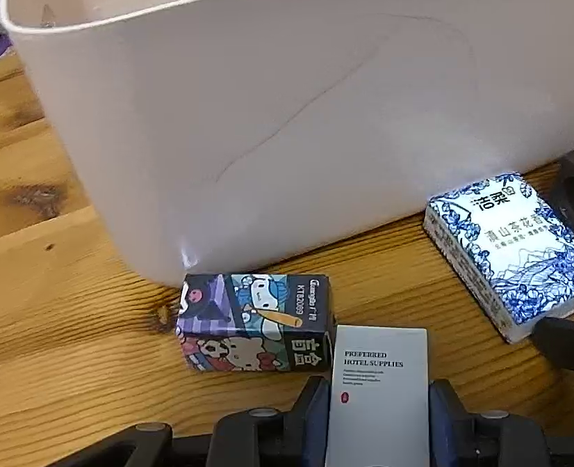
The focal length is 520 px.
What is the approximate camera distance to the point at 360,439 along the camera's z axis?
0.132 m

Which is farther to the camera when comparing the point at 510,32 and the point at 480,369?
the point at 480,369

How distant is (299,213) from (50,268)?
0.117 meters

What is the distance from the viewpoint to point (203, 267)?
179 mm

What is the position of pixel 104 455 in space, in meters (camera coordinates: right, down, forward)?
(-0.036, 0.040, 0.087)

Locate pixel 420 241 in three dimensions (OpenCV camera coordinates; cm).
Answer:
(5.3, 0.3, 20.2)

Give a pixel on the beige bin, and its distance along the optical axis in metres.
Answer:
(338, 91), 0.139 metres

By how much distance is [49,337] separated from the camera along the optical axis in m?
0.189

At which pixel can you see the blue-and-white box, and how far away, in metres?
(515, 258), 0.167 metres

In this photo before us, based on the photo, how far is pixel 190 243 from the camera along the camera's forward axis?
167mm

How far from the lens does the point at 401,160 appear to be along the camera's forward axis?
0.172 meters

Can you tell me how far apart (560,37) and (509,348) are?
11.1 centimetres

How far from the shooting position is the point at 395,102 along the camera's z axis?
0.490 feet

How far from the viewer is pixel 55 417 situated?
0.166 metres

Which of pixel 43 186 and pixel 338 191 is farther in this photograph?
pixel 43 186

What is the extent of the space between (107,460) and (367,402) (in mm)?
78

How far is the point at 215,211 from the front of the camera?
159mm

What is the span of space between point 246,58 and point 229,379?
104 mm

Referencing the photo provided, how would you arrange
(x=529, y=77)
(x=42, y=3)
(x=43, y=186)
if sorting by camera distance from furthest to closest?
1. (x=43, y=186)
2. (x=42, y=3)
3. (x=529, y=77)
